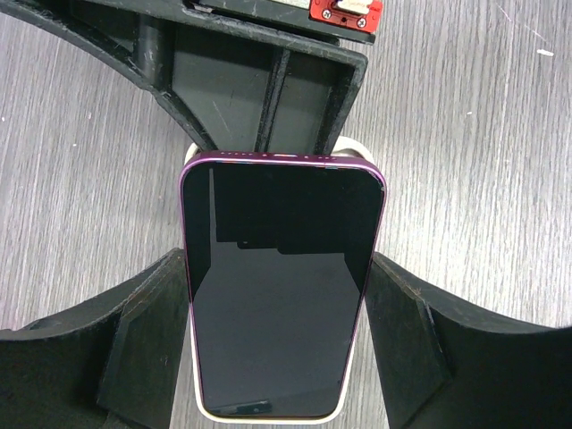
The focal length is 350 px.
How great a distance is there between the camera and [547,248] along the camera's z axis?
0.622ft

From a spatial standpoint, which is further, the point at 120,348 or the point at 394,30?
the point at 394,30

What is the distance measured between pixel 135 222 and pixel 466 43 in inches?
8.92

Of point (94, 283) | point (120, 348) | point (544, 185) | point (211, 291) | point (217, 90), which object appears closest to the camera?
point (120, 348)

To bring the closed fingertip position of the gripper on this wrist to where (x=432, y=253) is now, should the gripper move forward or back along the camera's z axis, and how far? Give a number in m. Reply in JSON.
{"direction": "forward", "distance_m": 0.047}

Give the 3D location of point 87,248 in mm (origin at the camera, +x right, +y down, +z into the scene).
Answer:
(-127, 21, 222)

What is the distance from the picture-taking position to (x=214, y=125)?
11.9 cm

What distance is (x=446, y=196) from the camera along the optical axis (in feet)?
0.649

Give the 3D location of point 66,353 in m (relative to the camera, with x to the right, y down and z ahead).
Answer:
(-0.039, 0.024, 0.061)

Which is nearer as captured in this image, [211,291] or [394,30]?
[211,291]

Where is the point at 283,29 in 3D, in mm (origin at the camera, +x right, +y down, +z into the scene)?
(-1, -51, 95)

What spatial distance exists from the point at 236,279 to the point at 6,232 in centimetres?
19.2

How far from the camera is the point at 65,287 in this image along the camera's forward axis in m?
0.221

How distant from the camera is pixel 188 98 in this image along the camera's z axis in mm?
113

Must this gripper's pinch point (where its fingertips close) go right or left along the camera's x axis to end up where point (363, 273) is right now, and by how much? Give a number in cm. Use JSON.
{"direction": "right", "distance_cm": 3.3}

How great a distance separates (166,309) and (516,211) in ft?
0.614

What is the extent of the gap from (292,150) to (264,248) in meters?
0.037

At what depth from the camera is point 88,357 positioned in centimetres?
6.7

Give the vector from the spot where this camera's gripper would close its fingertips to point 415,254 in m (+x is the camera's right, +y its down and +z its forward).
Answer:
(0.076, 0.003, 0.048)

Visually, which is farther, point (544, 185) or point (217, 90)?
point (544, 185)

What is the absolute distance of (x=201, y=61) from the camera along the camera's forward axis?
10.7 cm

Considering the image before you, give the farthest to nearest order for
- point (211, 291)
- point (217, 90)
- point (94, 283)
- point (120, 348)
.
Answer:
point (94, 283) > point (211, 291) > point (217, 90) > point (120, 348)

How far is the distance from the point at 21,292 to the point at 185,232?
0.574 ft

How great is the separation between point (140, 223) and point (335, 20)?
17.3cm

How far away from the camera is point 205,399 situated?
17.0 centimetres

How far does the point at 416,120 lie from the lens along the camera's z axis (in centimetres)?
20.3

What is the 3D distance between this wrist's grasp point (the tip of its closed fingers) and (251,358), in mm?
47
